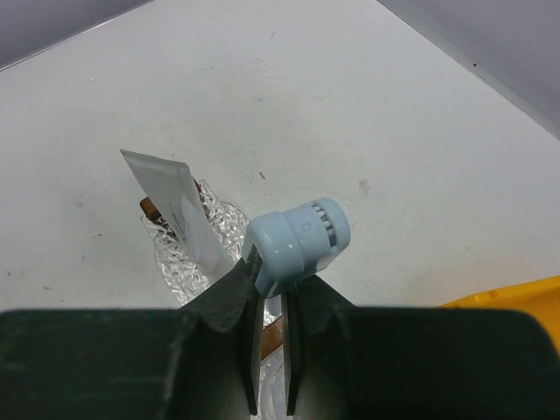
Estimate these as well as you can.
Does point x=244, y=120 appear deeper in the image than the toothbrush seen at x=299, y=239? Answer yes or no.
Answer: yes
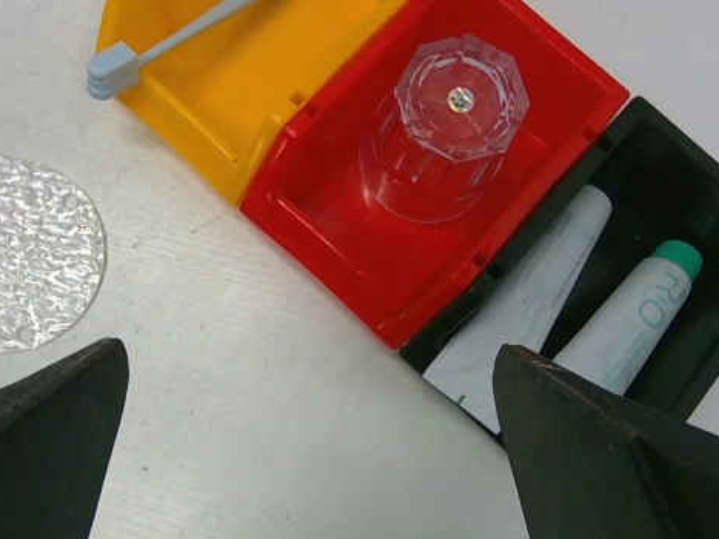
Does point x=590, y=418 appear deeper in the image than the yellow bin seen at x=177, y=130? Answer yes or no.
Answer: no
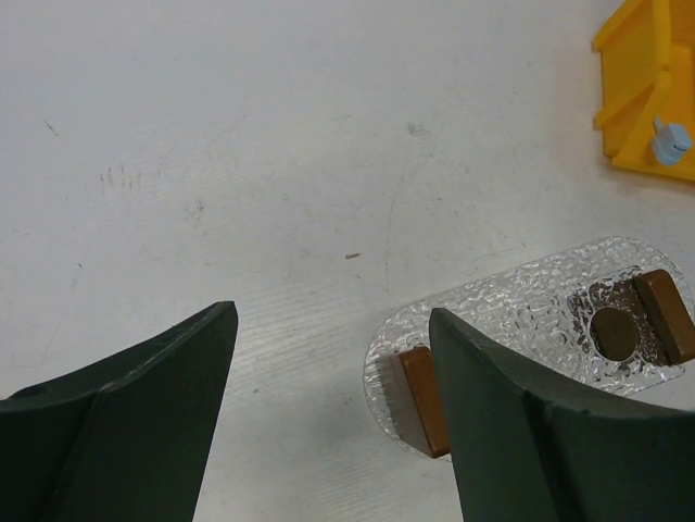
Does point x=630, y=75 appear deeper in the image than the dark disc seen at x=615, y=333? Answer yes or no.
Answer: yes
